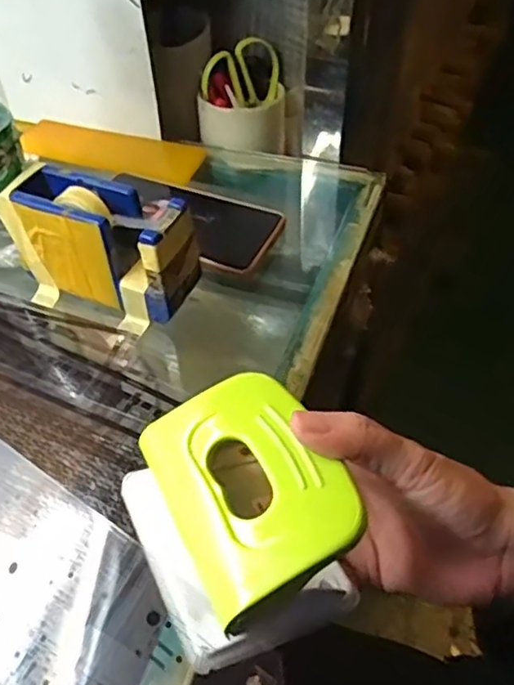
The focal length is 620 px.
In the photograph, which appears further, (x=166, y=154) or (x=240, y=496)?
(x=166, y=154)

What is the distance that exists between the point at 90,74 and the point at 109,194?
21.8cm

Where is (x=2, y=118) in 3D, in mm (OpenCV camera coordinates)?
(-190, -167, 447)

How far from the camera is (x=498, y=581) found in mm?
284

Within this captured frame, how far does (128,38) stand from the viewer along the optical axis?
20.50 inches

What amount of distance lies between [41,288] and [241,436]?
265mm

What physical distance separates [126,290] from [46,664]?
24.4 cm

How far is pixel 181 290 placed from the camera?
0.436m

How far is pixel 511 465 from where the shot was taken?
1.238m

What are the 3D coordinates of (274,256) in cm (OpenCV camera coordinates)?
(2.1, -10.2, 73.4)

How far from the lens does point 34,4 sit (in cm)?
53.6

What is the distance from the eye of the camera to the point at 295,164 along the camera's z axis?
22.54 inches

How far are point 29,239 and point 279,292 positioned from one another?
32.4 centimetres

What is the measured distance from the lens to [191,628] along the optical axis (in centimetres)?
25.0

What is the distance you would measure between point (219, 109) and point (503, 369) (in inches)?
35.01

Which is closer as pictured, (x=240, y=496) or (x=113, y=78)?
(x=240, y=496)

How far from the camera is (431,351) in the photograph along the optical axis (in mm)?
1246

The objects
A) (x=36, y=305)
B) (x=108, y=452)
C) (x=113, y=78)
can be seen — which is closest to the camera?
(x=108, y=452)

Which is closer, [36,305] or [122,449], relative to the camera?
[122,449]

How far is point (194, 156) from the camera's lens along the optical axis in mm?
580

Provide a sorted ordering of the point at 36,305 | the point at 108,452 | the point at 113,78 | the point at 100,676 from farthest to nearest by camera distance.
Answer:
the point at 113,78 > the point at 36,305 > the point at 108,452 > the point at 100,676

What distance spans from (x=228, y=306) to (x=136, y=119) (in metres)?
0.215

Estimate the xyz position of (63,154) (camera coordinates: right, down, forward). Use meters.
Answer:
(-0.195, -0.190, 0.610)
